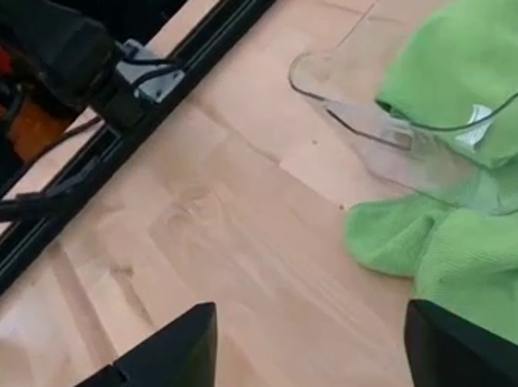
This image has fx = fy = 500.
> What distance along the pointing axis separates the jaws from the lime green microfiber towel at <486, 57> (cm)? No need to be exact.
29
> Is the lime green microfiber towel at <486, 57> found on the right side of the jaws from the camera's view? Write 1 for yes and 0 for no.
1
